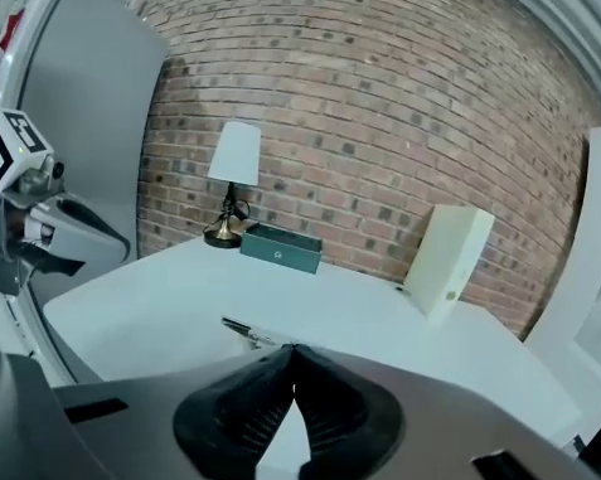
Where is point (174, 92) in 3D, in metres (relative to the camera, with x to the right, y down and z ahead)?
(-0.523, -0.635, 0.602)

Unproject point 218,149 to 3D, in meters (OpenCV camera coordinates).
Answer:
(-0.247, -0.280, 0.525)

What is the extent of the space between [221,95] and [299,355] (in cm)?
84.9

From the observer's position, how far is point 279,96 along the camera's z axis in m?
0.582

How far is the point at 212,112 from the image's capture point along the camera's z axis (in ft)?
2.018

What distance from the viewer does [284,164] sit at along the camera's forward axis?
63.8 centimetres

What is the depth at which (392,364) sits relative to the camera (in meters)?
0.278

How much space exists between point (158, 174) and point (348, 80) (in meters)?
0.840

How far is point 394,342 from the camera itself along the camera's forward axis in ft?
1.116

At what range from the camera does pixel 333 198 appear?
64.7 cm

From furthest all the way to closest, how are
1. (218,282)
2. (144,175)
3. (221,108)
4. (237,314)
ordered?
(144,175) > (221,108) > (218,282) > (237,314)

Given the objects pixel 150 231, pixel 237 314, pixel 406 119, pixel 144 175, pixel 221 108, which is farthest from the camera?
pixel 150 231

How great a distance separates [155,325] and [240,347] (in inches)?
5.40

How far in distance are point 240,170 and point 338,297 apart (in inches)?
17.84

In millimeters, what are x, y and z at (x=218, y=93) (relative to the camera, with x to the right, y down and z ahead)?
(-305, -563, 595)

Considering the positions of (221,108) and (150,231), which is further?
(150,231)

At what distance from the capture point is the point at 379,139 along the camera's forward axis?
22.96 inches

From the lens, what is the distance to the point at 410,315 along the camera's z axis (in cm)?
45.8

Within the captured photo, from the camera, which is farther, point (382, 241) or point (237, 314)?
point (382, 241)

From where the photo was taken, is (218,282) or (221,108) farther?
(221,108)

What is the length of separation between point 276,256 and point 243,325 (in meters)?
0.287

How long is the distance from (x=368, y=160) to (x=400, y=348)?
561 mm

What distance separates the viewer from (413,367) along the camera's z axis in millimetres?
277
